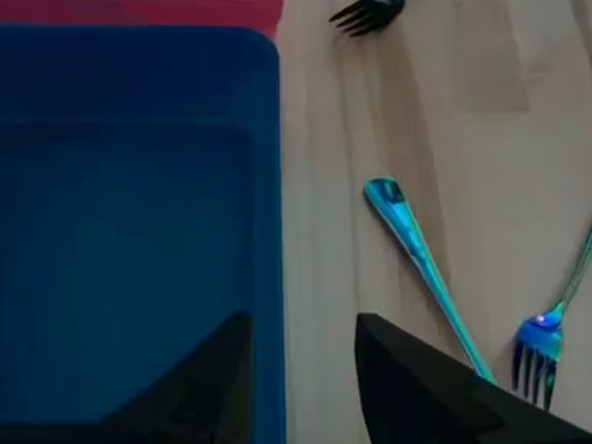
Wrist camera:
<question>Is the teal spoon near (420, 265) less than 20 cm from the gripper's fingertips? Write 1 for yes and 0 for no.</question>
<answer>1</answer>
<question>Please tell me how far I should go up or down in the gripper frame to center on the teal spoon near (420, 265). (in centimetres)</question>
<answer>Down 3.8 cm</answer>
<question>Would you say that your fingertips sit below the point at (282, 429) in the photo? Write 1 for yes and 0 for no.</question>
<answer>0</answer>
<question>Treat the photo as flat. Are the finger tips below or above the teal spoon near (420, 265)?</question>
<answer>Below</answer>
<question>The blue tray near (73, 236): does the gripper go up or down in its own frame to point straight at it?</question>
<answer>Down</answer>
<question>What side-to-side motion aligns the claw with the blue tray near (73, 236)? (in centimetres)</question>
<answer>Left 11.6 cm</answer>
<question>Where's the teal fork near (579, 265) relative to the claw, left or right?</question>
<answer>Right</answer>
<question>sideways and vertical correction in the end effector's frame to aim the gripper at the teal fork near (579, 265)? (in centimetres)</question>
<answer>Right 15.8 cm and down 4.1 cm</answer>
